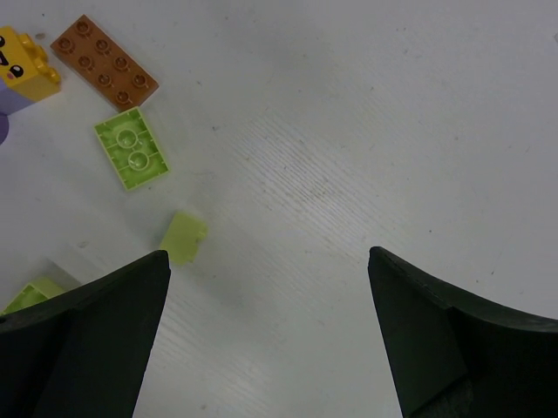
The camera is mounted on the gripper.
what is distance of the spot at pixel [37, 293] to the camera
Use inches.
The camera is separated from the spot at pixel [37, 293] by 8.6 inches.
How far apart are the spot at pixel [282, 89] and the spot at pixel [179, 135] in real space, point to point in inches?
Going straight from the spot at pixel [282, 89] to the spot at pixel [179, 135] covers 3.4 inches.
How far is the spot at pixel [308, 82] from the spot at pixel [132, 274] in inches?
The Euclidean distance from the spot at pixel [308, 82] to the spot at pixel [132, 274] measures 8.2 inches.
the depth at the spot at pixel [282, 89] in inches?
Along the camera's viewing axis, the spot at pixel [282, 89] is 10.4 inches out.
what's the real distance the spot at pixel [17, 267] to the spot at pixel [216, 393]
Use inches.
In the real scene, the spot at pixel [17, 267] and the spot at pixel [216, 393] are separated by 6.6 inches, point to point.
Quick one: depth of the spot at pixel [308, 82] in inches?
The camera is separated from the spot at pixel [308, 82] by 10.5 inches.
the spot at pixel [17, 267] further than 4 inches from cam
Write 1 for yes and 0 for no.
1
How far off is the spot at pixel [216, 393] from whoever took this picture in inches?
The distance from the camera to the spot at pixel [216, 393] is 10.3 inches.
